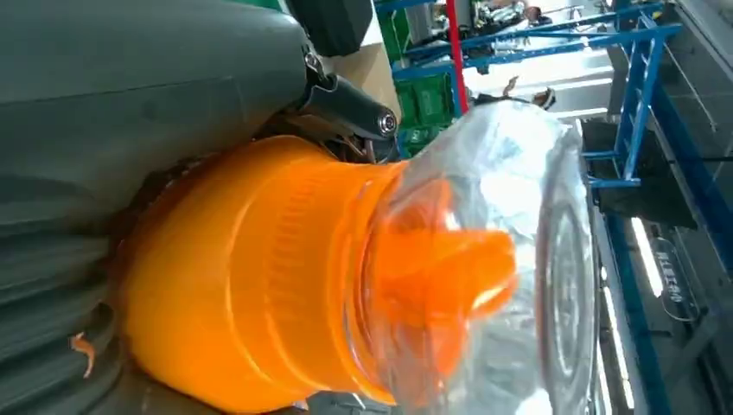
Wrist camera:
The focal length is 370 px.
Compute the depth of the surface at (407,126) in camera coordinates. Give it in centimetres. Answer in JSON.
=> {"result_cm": 284}
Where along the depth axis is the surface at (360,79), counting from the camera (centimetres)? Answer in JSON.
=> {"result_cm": 82}
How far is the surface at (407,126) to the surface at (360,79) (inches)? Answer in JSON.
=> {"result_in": 82}
